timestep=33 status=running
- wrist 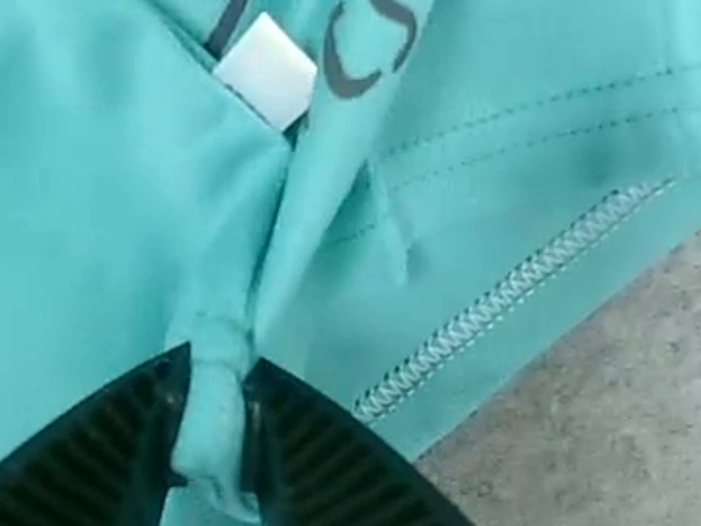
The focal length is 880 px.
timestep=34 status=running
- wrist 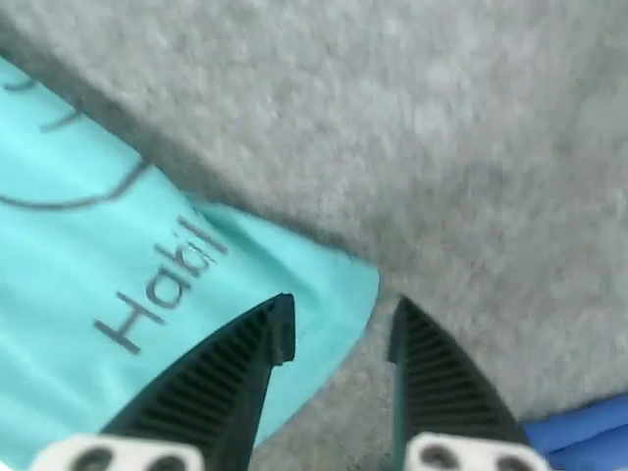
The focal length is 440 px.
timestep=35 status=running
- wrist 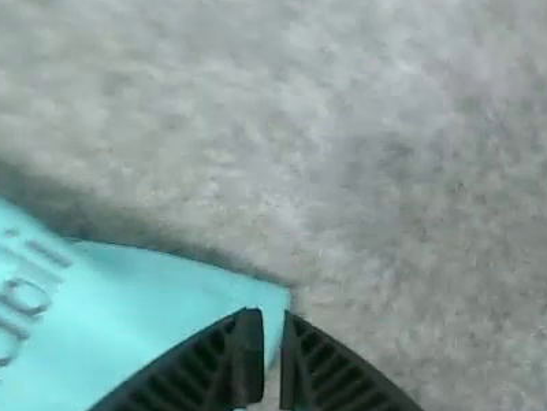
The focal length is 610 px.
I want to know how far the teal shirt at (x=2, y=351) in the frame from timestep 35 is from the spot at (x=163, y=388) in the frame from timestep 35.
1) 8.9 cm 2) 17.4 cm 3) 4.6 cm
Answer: 1
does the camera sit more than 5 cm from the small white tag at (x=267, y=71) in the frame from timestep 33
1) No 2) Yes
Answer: 2
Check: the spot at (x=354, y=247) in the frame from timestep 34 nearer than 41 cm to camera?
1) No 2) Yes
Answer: 2
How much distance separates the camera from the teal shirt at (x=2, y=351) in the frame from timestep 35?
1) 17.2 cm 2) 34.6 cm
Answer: 1
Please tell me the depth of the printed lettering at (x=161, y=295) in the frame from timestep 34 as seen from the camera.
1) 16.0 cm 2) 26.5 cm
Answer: 1
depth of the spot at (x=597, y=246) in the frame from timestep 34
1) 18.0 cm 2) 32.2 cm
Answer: 1
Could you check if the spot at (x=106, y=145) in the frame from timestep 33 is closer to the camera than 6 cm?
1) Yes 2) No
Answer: 2
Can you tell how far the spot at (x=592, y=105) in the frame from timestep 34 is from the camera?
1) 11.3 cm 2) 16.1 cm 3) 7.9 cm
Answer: 2
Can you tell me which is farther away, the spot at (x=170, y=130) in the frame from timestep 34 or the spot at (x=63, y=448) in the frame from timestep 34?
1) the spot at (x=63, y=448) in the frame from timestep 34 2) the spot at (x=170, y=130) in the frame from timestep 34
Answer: 2
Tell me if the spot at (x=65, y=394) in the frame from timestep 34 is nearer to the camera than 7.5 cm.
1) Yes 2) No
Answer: 2
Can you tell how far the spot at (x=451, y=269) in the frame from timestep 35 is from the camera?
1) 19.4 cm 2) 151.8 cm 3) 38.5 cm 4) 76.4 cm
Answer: 1
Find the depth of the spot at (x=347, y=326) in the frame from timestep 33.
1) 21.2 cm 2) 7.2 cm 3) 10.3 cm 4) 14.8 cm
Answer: 4
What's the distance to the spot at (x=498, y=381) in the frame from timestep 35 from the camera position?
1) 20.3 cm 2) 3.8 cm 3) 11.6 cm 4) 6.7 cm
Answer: 1
